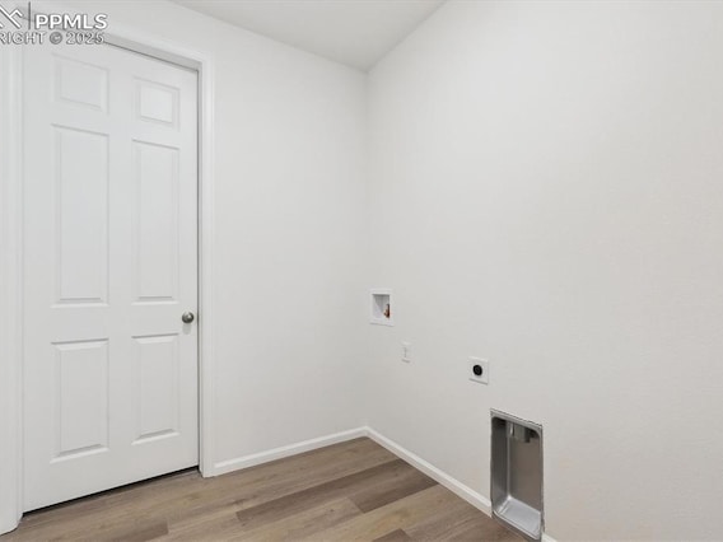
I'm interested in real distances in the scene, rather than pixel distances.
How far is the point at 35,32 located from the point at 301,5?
50.4 inches

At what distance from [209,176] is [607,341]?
2053mm

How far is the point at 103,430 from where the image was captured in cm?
190

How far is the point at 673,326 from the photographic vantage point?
3.96 feet

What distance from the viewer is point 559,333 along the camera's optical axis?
1.53 metres

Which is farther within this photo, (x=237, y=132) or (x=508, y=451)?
(x=237, y=132)

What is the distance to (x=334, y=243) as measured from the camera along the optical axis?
8.50ft

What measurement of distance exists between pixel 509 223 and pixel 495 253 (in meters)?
0.16

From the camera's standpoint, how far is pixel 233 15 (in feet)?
6.94

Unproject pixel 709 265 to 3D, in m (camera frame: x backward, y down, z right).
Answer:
(-1.14, -0.02, 1.03)

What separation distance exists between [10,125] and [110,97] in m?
0.45

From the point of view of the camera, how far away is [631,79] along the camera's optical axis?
4.28ft

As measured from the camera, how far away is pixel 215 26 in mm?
2140

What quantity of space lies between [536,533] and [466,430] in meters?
0.48

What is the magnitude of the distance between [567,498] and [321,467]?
130 cm

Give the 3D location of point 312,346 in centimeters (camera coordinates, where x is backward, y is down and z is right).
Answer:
(-249, 50, -33)

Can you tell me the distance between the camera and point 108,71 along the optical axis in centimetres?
192

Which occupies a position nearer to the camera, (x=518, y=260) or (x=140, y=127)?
(x=518, y=260)

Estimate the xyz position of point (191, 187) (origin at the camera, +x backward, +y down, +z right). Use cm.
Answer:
(-215, -48, -98)

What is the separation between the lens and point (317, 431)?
250 centimetres

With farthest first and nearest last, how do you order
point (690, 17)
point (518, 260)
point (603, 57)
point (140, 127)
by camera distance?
1. point (140, 127)
2. point (518, 260)
3. point (603, 57)
4. point (690, 17)

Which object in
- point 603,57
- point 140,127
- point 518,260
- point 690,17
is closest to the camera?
point 690,17
